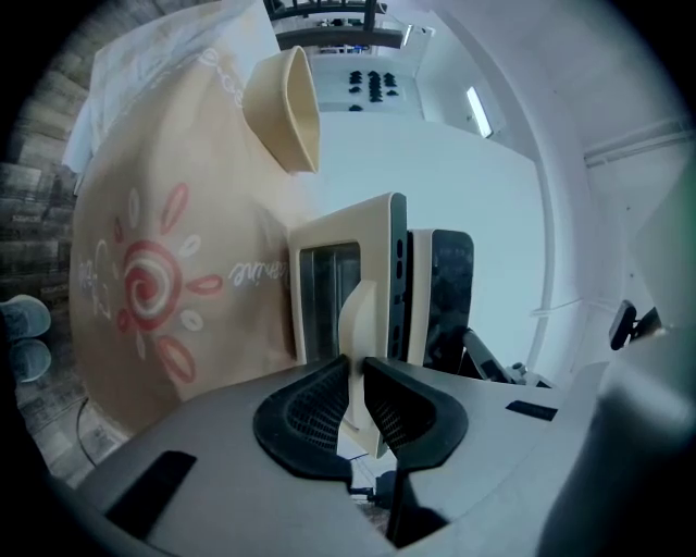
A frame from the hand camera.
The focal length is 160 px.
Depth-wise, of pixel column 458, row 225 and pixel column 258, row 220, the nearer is pixel column 258, row 220.
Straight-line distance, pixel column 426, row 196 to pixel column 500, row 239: 46cm.
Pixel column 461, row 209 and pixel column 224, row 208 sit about 84cm from each other.
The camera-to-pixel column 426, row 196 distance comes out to 63cm.
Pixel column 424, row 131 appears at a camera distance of 59cm.
